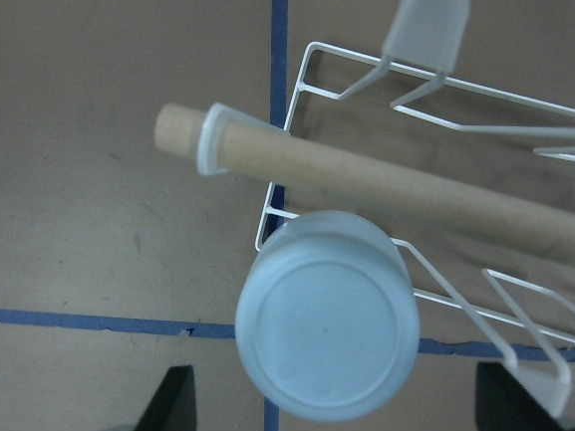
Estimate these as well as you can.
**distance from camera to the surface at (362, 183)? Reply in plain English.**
Maybe 117 millimeters.

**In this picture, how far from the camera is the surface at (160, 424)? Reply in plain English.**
The surface at (160, 424) sits about 113 millimeters away.

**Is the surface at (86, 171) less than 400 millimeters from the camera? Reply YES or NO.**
YES

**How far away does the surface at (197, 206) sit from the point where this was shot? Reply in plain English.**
It's about 304 millimeters away.

